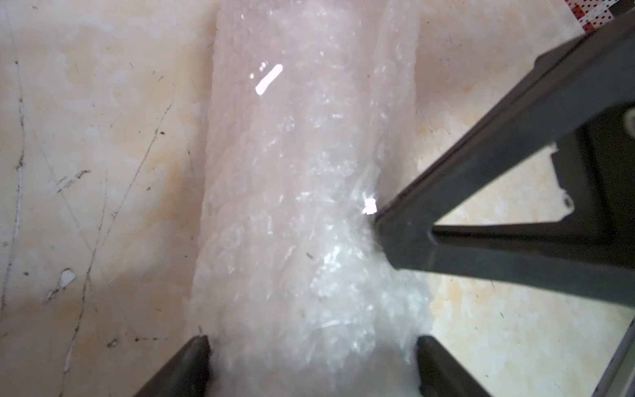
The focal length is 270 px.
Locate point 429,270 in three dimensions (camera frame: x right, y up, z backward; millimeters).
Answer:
(36, -21, -89)

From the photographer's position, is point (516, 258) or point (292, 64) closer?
point (516, 258)

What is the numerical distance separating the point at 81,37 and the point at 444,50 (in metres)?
0.292

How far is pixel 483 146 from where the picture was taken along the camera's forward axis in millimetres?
73

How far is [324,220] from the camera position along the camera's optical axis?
3.57 inches

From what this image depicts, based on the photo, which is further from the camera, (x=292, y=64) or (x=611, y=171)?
(x=292, y=64)

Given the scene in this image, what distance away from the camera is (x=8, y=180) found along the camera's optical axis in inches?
4.94

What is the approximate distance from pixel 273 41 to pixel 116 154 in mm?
104

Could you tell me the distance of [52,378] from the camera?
115 mm

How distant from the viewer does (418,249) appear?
89mm

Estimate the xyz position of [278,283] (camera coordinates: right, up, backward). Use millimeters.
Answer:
(-12, -25, -86)

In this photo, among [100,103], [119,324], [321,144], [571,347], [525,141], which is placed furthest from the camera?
[571,347]

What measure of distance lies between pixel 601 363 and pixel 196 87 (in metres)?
0.384

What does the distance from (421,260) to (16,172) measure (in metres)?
0.185

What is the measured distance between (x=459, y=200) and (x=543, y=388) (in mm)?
228

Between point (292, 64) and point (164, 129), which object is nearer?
point (292, 64)

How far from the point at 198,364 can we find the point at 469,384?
7.7 centimetres

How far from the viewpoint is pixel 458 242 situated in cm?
8.5

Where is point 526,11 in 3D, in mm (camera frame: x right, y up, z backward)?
(273, 229, -366)

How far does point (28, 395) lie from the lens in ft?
0.365

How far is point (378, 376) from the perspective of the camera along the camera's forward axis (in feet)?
0.270

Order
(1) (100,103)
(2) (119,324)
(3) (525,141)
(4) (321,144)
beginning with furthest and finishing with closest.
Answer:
(1) (100,103) > (2) (119,324) > (4) (321,144) > (3) (525,141)

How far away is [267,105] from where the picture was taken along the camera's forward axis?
10.0 cm
